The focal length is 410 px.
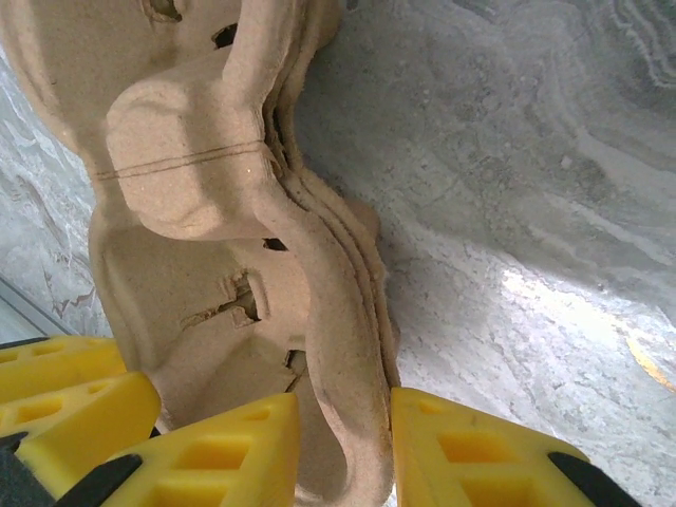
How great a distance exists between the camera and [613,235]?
0.336ft

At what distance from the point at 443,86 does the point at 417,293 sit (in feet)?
0.216

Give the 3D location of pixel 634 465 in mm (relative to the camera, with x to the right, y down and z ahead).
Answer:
(87, 63, 121)

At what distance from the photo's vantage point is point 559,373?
0.405 ft

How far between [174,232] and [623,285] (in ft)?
0.383

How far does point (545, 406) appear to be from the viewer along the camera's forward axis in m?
0.130

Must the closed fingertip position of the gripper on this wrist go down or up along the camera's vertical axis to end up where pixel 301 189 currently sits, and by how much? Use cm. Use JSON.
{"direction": "up", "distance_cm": 5.0}

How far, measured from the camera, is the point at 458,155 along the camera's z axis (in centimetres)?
11.6

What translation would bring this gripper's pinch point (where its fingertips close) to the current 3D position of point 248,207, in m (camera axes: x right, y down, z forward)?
(-0.022, -0.046, 0.002)

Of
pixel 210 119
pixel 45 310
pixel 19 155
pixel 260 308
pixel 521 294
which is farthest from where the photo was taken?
pixel 45 310

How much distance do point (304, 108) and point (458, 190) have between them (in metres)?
0.058

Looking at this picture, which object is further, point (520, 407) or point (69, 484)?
point (520, 407)

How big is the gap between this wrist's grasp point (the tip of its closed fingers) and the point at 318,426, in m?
0.031

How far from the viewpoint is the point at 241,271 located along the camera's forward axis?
158 millimetres

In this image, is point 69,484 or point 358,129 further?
point 358,129

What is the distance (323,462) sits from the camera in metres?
0.111

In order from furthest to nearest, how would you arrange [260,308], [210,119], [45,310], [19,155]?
[45,310] > [19,155] > [260,308] > [210,119]

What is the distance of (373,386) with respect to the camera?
0.292ft

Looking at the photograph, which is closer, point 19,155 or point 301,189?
point 301,189

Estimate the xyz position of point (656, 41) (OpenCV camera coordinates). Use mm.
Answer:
(66, -44, 85)

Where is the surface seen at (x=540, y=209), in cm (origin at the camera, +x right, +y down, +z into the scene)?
(5.4, -1.2, 11.0)

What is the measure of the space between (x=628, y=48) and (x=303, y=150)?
94 millimetres

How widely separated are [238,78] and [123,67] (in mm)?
50

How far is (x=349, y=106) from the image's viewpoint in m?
0.129

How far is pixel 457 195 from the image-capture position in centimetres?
12.1

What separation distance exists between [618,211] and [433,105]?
0.054 m

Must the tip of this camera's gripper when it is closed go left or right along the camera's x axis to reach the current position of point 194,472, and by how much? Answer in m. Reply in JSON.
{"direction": "left", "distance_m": 0.022}
